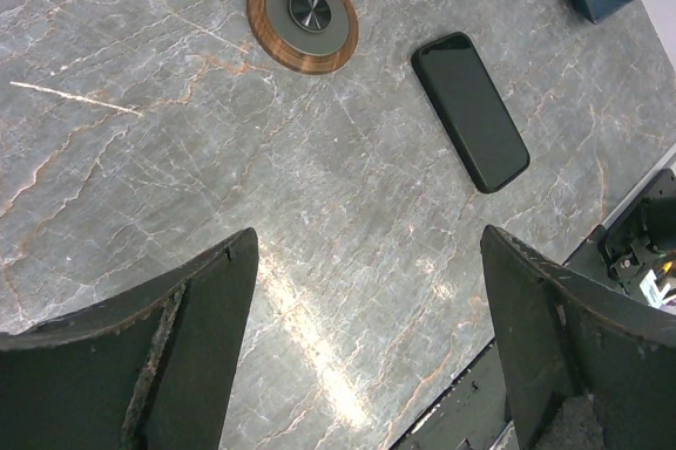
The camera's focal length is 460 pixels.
The phone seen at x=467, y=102 would linger in the frame longest under a pan in which direction, left or right? -> right
Which side, left or right, should the arm veer to deliberately nudge the phone? -> right
